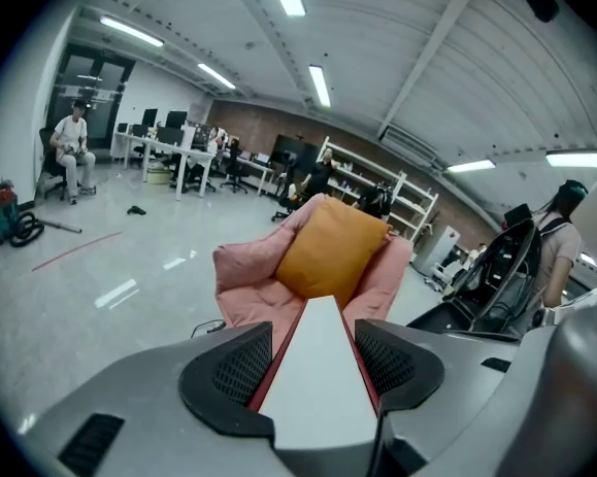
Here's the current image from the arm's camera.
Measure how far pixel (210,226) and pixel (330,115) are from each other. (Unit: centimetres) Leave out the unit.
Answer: 398.0
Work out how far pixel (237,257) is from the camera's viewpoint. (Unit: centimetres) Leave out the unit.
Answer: 53.4
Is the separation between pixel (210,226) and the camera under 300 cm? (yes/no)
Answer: Yes
